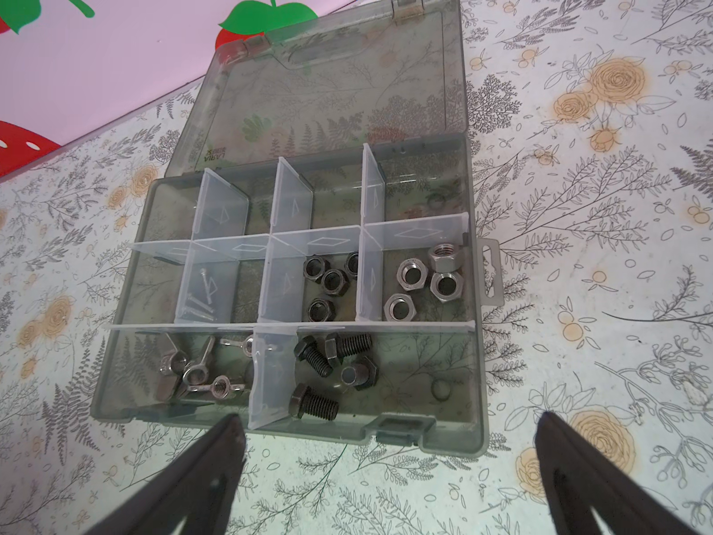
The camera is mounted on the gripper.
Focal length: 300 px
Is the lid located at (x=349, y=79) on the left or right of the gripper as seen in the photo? left
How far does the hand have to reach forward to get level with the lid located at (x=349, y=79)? 31.6 centimetres
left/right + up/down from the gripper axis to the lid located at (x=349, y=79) 4.9 centimetres to the left, 10.9 centimetres up
